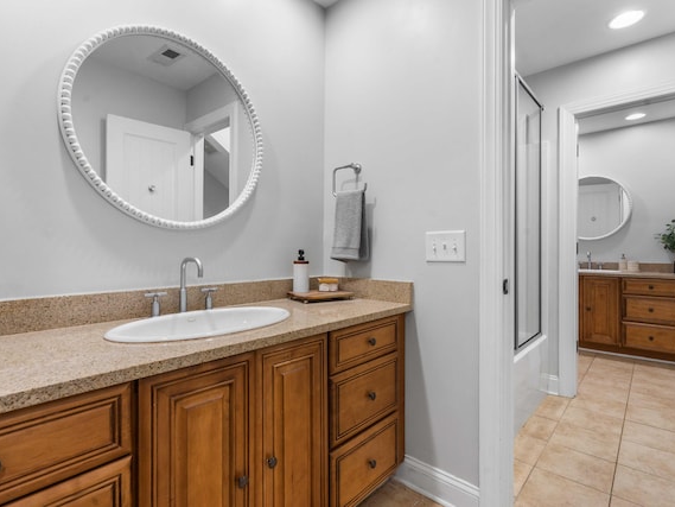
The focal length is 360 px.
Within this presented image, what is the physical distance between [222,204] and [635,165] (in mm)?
4463

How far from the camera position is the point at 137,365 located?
2.58 ft

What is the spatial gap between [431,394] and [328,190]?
1.17 meters

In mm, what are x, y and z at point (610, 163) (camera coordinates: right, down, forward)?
(3069, -1014, 4093)

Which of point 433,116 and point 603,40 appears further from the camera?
point 603,40

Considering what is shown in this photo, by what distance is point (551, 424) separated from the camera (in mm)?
2242

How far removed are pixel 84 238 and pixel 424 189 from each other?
1328mm

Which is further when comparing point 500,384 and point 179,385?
point 500,384

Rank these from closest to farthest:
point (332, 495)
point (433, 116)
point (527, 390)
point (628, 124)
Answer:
1. point (332, 495)
2. point (433, 116)
3. point (527, 390)
4. point (628, 124)

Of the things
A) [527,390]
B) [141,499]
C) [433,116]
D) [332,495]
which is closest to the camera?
[141,499]

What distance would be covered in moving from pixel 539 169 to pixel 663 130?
224cm

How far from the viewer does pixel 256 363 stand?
41.2 inches

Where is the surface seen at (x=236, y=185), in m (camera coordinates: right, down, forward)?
(-0.46, -0.31, 1.65)

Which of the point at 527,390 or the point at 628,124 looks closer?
the point at 527,390

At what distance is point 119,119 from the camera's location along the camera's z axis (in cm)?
131

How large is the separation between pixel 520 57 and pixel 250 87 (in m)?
2.17

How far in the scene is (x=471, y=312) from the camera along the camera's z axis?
149 centimetres

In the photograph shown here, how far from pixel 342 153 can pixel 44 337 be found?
1489 mm

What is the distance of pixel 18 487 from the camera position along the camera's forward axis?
656mm

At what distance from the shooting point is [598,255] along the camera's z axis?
4.20 meters

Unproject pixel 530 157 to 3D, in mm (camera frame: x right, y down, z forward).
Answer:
(1384, -688, 2605)

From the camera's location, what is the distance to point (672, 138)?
3717 mm

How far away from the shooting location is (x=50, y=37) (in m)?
1.16
